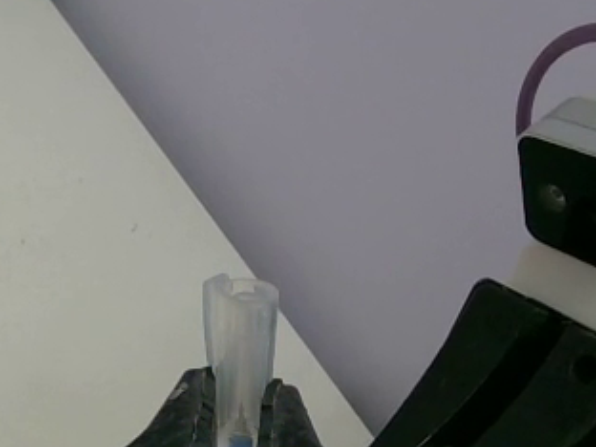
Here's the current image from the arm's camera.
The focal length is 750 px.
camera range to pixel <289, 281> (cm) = 82.6
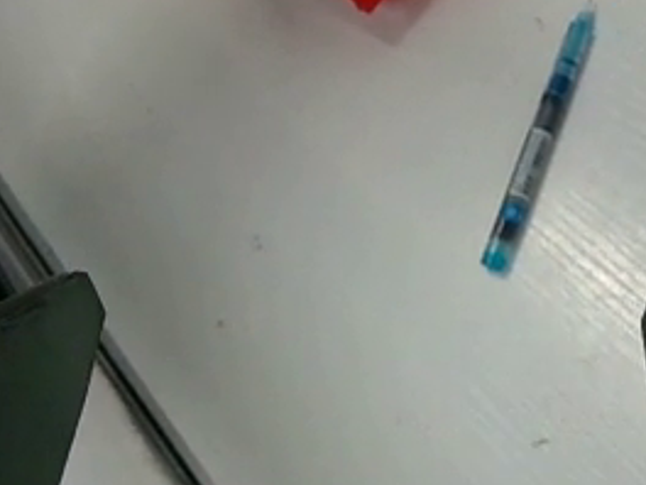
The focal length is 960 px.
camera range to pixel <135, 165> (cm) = 50.7
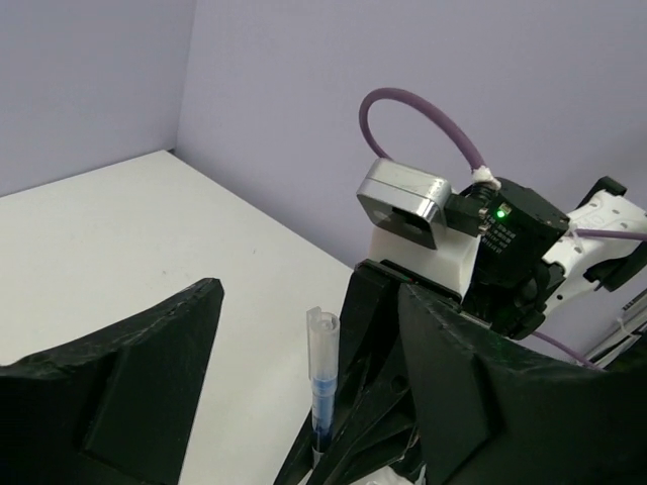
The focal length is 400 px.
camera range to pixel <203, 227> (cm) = 77.8
